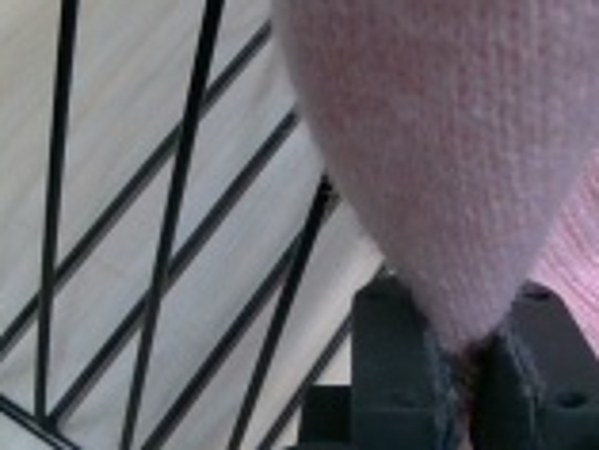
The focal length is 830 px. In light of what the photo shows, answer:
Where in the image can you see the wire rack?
(123, 272)

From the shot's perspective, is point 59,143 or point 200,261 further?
point 200,261

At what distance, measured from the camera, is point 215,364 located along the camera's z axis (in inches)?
11.22

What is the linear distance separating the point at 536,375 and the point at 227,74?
26.8 cm

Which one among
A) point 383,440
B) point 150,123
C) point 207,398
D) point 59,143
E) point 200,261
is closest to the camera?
point 383,440

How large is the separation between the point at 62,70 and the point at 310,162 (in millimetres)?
146

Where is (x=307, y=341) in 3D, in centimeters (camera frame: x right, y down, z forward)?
(0.3, 4.1, 28.9)

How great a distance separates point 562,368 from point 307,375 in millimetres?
203

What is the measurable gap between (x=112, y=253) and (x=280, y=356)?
72 millimetres

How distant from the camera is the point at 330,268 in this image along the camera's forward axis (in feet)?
0.986

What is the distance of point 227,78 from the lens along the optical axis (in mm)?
334

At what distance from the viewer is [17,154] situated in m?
0.325

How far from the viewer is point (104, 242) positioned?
1.010 ft

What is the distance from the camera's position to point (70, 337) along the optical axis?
29.2 cm

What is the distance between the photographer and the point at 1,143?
327mm

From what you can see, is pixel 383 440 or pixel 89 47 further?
pixel 89 47

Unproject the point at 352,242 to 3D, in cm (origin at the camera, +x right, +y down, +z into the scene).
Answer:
(2.0, 0.7, 30.5)

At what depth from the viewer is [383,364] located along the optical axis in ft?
0.285
